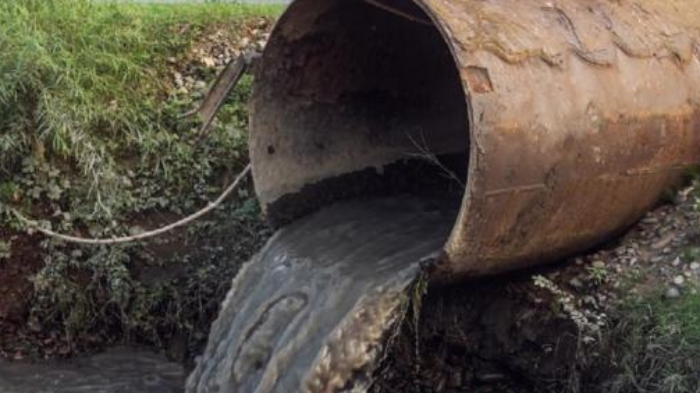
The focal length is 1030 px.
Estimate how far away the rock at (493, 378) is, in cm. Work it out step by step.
Edge pixels: (477, 378), (505, 378)
Physical span ≈ 14.5 cm
Span in the image = 505 - 477 = 28 px
Distance from the camera = focal length · physical span / span in the image = 1030 · 14.5 / 28 = 533.4 cm
